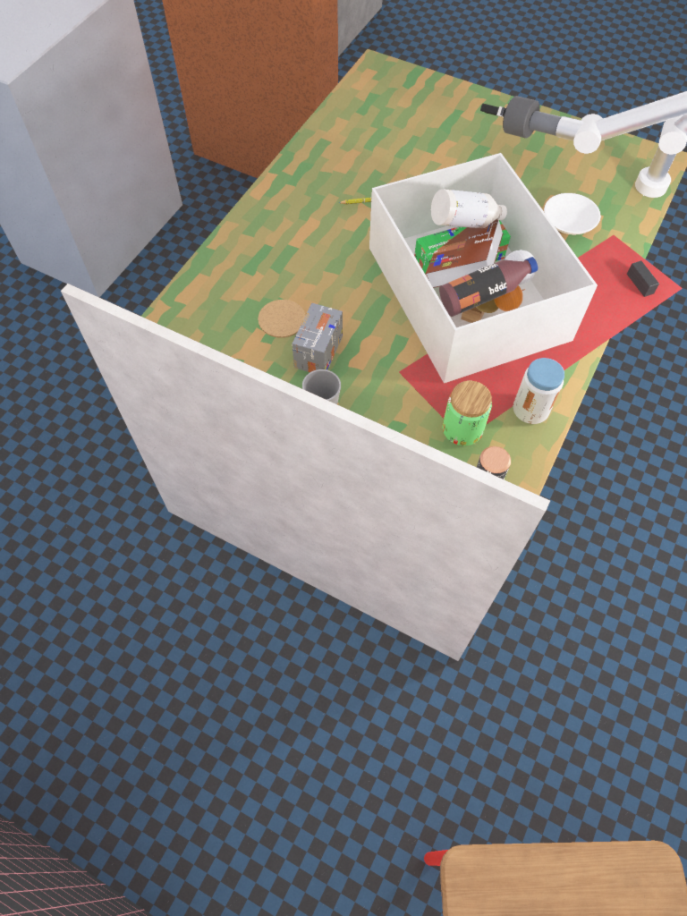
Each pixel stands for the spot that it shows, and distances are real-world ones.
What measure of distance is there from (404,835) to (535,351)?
1176 millimetres

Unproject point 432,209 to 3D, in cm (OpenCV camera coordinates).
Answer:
(18.5, -51.6, 153.4)

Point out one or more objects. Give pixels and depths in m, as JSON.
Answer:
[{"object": "bottle", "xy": [485, 284], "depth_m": 1.395}, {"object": "book", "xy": [464, 254], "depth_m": 1.515}]

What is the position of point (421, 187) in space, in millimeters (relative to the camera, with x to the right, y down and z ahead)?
(168, -579, 1580)

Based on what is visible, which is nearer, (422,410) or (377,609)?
(422,410)

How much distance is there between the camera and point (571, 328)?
1513mm

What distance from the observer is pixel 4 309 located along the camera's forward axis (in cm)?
254.2

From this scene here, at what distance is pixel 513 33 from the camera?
10.880 feet

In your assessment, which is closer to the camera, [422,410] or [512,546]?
[512,546]

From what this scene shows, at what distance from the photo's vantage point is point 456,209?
148.7 cm

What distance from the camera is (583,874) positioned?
133.0cm

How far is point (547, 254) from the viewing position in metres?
1.536

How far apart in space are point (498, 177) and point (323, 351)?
1.928 feet

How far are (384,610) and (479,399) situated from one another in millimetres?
784

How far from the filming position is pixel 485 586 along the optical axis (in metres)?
1.477

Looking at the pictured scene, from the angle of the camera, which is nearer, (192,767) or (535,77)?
(192,767)

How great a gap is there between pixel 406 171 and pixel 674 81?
2.054 m

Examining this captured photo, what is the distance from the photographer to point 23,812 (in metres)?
1.790
